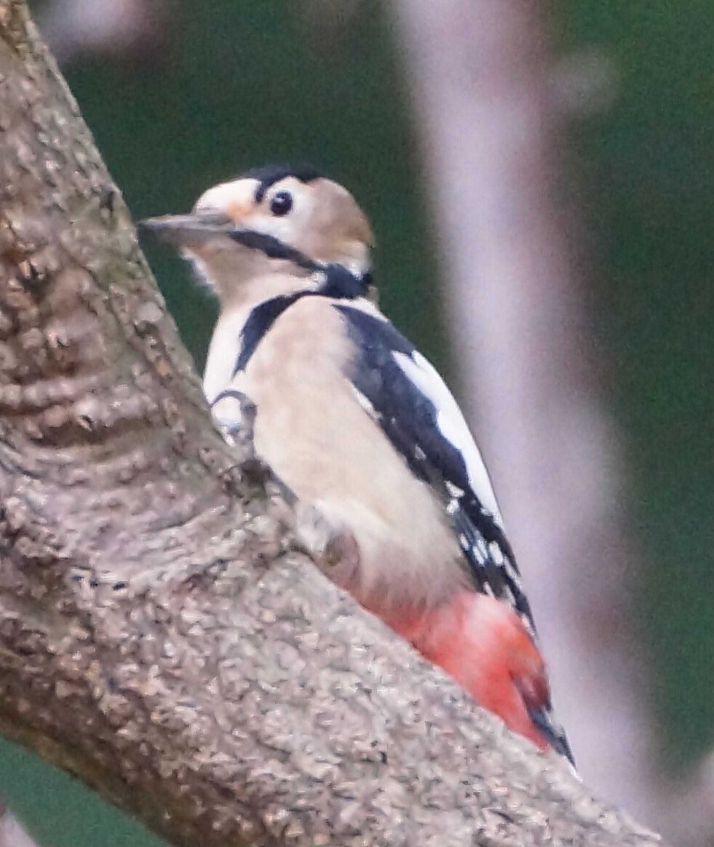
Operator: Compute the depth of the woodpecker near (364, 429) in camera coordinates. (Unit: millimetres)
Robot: That's 536mm.
